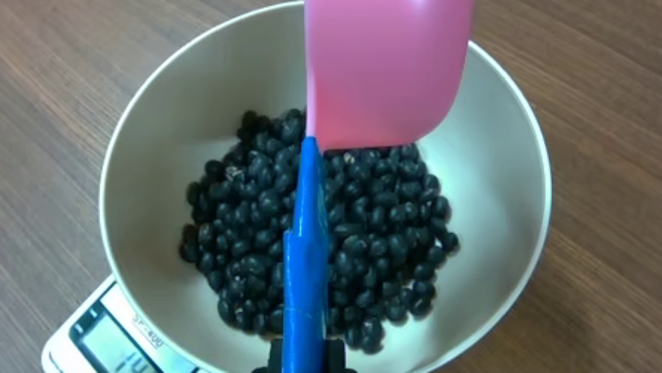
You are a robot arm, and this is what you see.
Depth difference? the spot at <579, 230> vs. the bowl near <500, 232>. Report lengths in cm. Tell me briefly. The spot at <579, 230> is farther by 7.7 cm.
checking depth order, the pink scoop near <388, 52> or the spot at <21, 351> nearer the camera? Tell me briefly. That's the pink scoop near <388, 52>.
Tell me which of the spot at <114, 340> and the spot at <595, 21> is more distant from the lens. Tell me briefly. The spot at <595, 21>, I'd say.
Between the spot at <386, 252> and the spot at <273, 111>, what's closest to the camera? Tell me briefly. The spot at <386, 252>.
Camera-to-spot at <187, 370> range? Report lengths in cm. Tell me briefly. I'd say 22.6 cm.
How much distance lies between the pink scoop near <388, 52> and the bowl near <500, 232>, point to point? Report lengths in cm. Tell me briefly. ~11.3 cm
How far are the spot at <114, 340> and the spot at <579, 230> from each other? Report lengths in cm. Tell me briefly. Roughly 25.6 cm.
